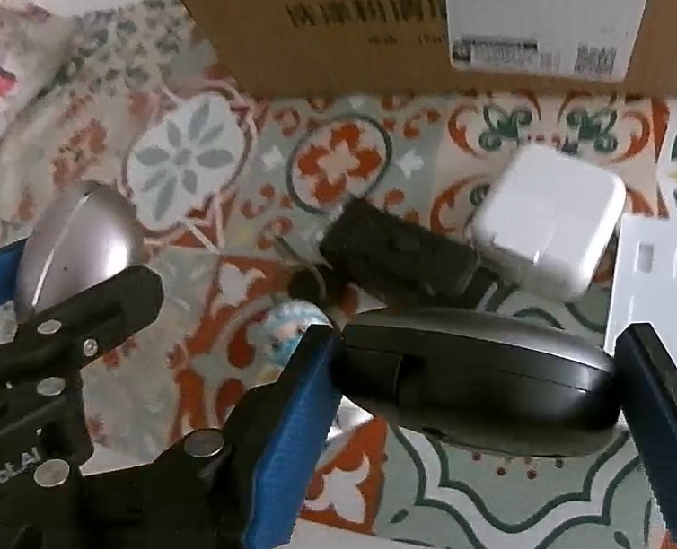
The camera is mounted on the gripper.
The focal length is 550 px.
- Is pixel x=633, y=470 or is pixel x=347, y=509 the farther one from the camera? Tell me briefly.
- Comparing pixel x=633, y=470 with pixel x=347, y=509, the object at greater depth is pixel x=347, y=509.
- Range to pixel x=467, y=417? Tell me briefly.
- The depth of pixel x=467, y=417 is 101 mm.
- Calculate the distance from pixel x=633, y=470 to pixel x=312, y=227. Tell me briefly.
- distance from pixel x=633, y=470 to pixel x=312, y=227 is roughly 161 mm
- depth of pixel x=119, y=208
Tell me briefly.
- The camera sees pixel x=119, y=208 at a depth of 176 mm.
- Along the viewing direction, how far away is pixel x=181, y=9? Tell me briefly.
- In this image, the depth of pixel x=181, y=9 is roughly 359 mm.
